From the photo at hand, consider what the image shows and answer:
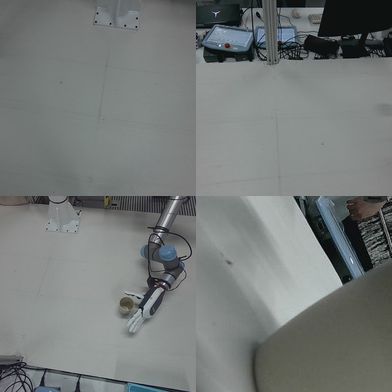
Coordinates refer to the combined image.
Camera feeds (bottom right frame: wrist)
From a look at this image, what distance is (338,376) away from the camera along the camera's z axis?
154 millimetres

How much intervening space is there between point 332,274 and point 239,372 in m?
0.377

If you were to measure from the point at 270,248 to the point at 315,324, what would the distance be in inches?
5.63

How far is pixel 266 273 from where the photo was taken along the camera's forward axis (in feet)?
0.863

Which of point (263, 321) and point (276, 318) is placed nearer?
point (263, 321)

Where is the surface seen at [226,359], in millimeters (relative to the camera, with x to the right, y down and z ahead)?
(-27, 27, 164)

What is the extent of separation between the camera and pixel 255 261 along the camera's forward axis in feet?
0.827

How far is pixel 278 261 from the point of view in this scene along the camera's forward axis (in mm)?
303

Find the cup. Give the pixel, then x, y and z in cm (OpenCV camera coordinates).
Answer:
[379,360], at (3.3, 2.6, 14.6)

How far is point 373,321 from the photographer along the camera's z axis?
0.487ft

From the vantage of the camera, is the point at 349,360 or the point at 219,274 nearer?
the point at 349,360

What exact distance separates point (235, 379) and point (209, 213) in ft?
0.317

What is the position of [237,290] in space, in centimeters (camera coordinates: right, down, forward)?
(-2.9, -0.2, 20.5)

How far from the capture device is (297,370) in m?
0.164

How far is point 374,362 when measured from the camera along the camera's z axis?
0.147 meters

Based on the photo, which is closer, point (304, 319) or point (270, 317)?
point (304, 319)

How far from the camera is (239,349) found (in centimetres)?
17.8

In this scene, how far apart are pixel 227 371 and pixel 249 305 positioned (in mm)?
56
